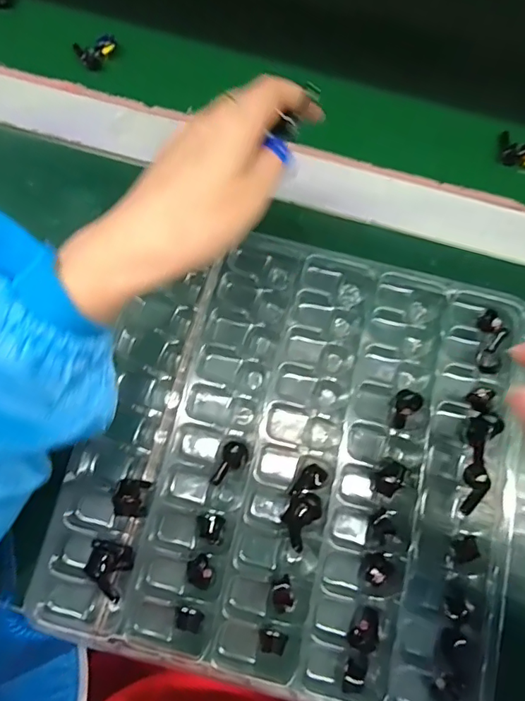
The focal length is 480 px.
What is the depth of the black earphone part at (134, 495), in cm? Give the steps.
Edges: (112, 498), (149, 498)
Physical size ~ 2.1 cm
Size in the image = 149 - 112 = 37 px
Distance from the camera = focal length * physical size / size in the image = 480 * 2.1 / 37 = 27.2 cm
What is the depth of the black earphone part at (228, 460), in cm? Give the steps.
Edges: (235, 440), (217, 486)
Physical size ~ 2.9 cm
Size in the image = sqrt((235 - 217)**2 + (486 - 440)**2) = 49 px
Distance from the camera = focal length * physical size / size in the image = 480 * 2.9 / 49 = 28.4 cm
